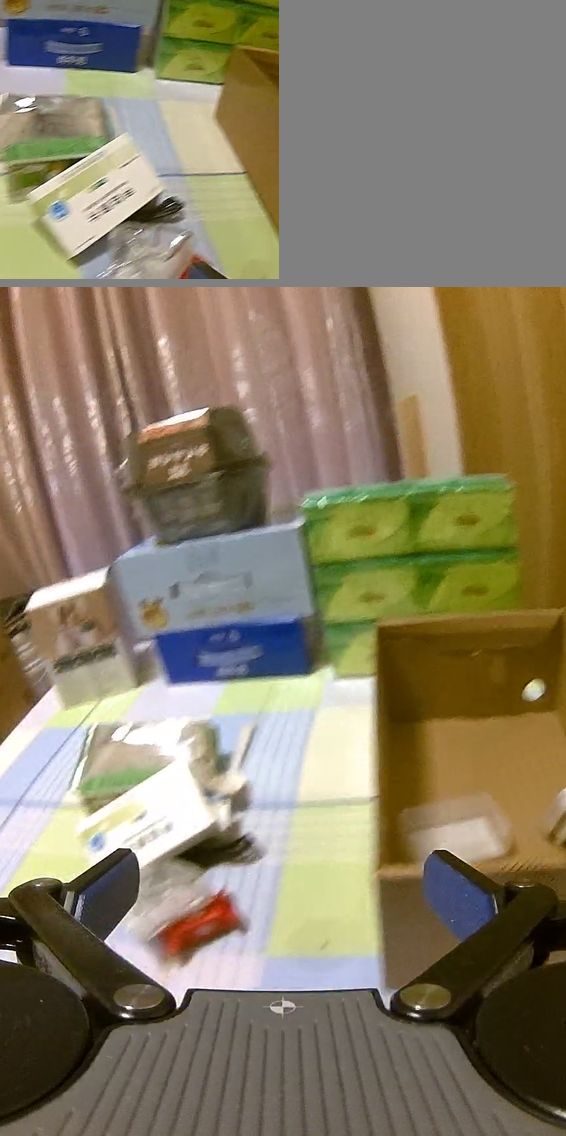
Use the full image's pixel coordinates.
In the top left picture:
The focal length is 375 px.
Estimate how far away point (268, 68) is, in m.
0.49
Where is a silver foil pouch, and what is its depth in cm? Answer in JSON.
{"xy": [36, 124], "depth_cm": 42.1}
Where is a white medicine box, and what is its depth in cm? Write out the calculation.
Location: (95, 197)
Edge pixels: (75, 164), (116, 225)
Apparent size = √((116 - 75)² + (225 - 164)²) = 73 px
Real size ≈ 6.9 cm
Distance from the camera = focal length × real size / apparent size = 375 × 6.9 / 73 = 35.4 cm
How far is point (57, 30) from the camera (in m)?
0.57
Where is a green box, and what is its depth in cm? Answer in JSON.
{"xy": [40, 156], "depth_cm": 37.4}
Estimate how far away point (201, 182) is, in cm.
44.6
